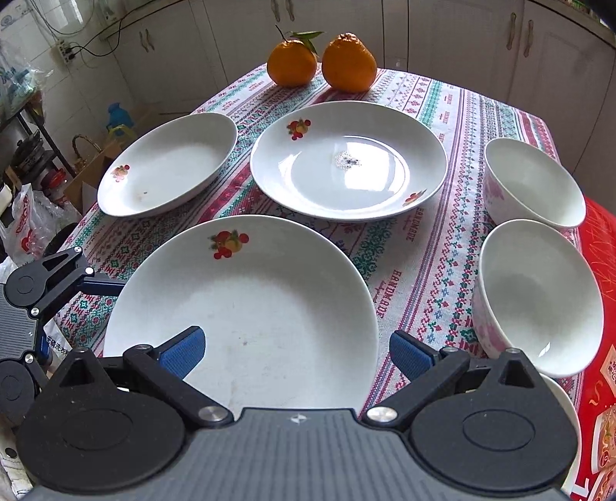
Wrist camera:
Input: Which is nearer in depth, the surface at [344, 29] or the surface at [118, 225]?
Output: surface at [118, 225]
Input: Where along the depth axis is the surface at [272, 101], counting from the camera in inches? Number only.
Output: 14.9
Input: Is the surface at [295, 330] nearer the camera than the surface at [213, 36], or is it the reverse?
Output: surface at [295, 330]
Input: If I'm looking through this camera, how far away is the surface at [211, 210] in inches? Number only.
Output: 10.3
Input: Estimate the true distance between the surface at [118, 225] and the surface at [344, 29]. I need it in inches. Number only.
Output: 38.9
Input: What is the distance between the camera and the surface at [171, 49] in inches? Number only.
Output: 41.3
